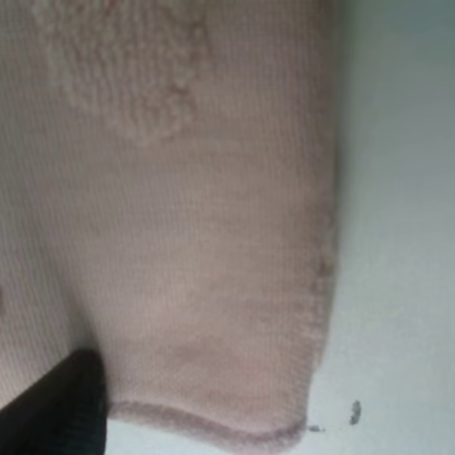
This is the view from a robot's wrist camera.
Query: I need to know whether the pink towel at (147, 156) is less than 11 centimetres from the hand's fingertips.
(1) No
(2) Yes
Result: (2) Yes
